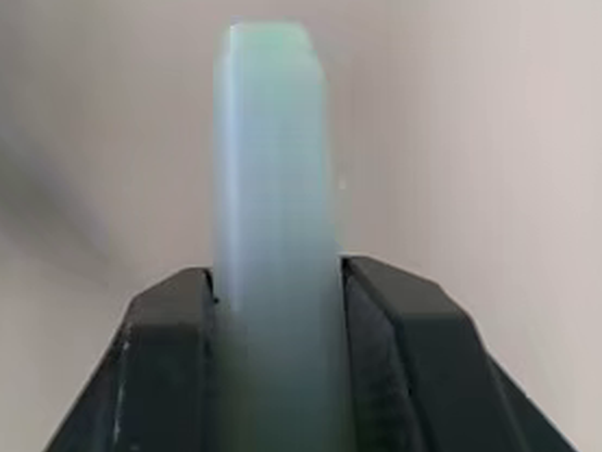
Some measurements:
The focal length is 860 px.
- Distance (the point at (207, 422), the point at (294, 355)) (cm): 2
- the point at (348, 370) distance to camera (cm): 9
- depth order the point at (294, 355) vs the point at (207, 422) - farther: point at (294, 355)
- lens-to-point at (398, 274) distance (cm): 9
